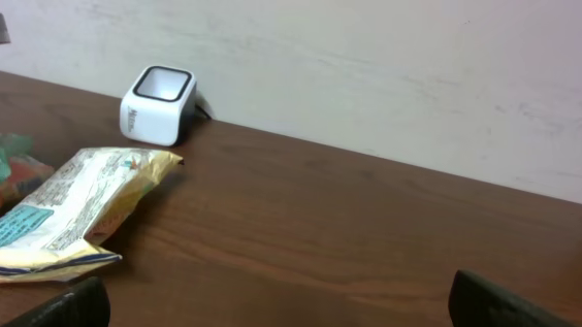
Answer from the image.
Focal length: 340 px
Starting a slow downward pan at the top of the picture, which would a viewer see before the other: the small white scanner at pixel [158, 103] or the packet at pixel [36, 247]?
the small white scanner
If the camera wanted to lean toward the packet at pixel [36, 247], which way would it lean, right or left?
left
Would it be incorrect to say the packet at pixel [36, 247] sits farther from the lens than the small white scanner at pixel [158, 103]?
yes
